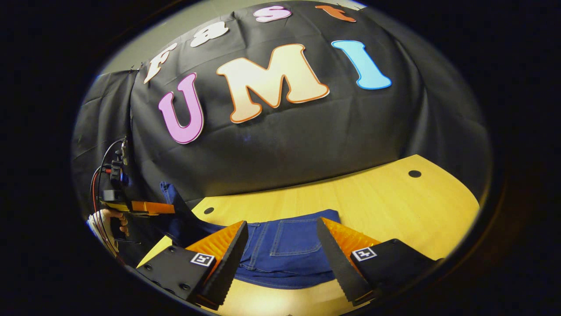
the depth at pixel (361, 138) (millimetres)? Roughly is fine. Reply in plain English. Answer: Depth: 453 mm.
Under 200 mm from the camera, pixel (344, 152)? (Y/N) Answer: N
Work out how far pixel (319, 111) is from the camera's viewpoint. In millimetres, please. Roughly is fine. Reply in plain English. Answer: Somewhere near 438 mm.
